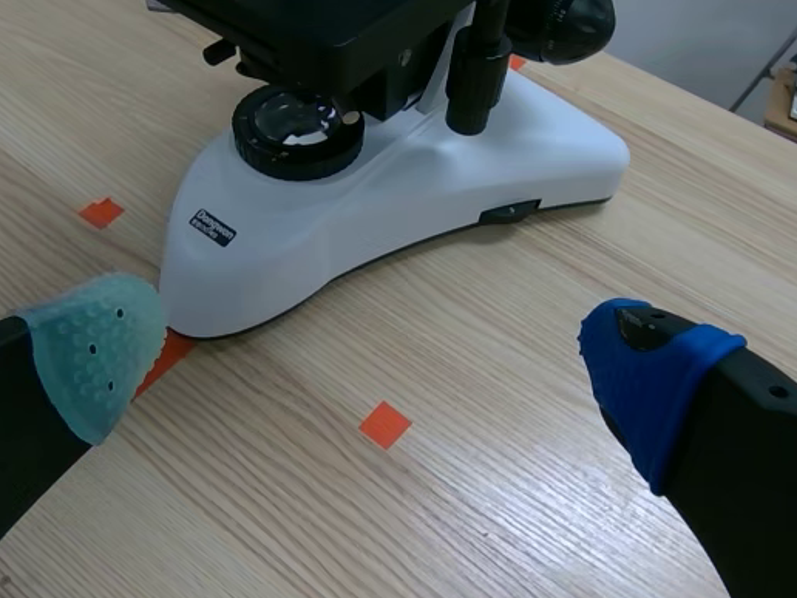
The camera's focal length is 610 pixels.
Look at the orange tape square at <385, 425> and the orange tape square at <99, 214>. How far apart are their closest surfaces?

Around 19.4 centimeters

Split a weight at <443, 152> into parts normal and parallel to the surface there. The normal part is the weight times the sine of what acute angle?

Around 58 deg

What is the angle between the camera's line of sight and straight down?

Around 35 deg

